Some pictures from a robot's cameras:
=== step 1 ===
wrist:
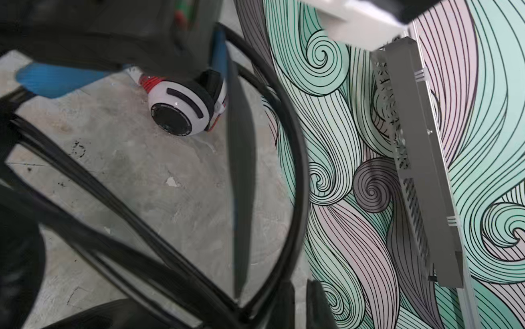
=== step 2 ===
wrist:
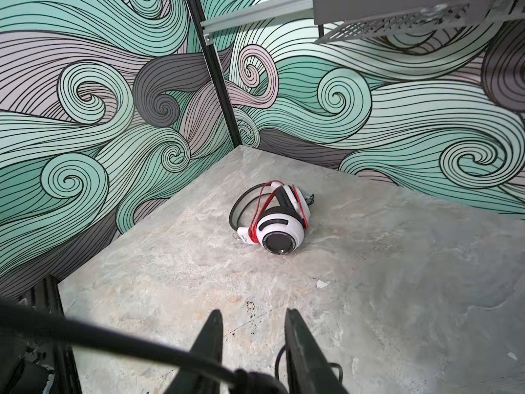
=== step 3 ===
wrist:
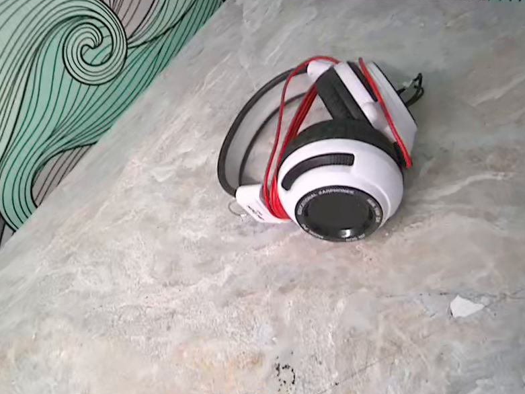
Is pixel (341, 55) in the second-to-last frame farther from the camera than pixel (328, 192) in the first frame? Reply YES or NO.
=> NO
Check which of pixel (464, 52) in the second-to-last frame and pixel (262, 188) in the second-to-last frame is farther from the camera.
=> pixel (262, 188) in the second-to-last frame
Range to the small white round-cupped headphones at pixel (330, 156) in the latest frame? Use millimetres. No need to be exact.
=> 338 mm
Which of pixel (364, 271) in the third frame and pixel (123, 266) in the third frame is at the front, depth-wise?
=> pixel (364, 271) in the third frame
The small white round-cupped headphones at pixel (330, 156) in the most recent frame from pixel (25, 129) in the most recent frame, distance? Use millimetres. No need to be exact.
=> 532 mm
